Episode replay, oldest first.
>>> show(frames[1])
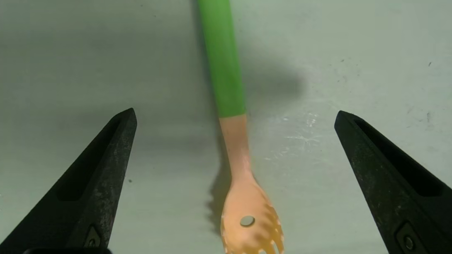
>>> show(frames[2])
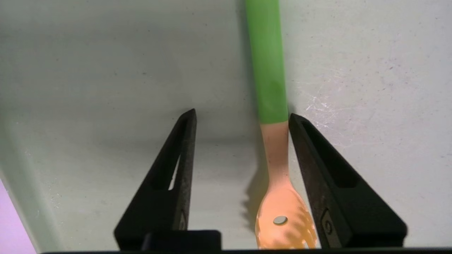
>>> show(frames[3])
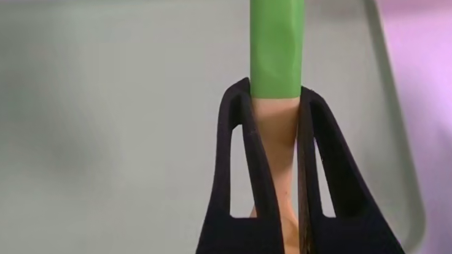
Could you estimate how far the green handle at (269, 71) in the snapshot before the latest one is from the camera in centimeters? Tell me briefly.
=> 10.4 cm from the camera.
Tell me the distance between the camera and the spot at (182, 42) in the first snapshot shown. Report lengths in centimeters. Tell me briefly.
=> Depth: 13.5 cm.
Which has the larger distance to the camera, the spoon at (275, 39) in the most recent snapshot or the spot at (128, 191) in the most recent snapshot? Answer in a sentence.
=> It's the spot at (128, 191) in the most recent snapshot.
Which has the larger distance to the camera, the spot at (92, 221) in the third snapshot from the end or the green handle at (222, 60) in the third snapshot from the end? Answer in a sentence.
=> It would be the green handle at (222, 60) in the third snapshot from the end.
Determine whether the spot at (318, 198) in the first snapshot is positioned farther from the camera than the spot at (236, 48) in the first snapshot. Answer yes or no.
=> Yes.
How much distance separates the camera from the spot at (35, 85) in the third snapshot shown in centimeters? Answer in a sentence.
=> I'd estimate 29.3 cm.
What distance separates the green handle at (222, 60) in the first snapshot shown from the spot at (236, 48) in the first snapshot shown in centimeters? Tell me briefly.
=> Approximately 0.9 cm.
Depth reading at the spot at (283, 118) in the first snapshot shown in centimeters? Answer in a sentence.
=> The spot at (283, 118) in the first snapshot shown sits about 15.6 cm away.
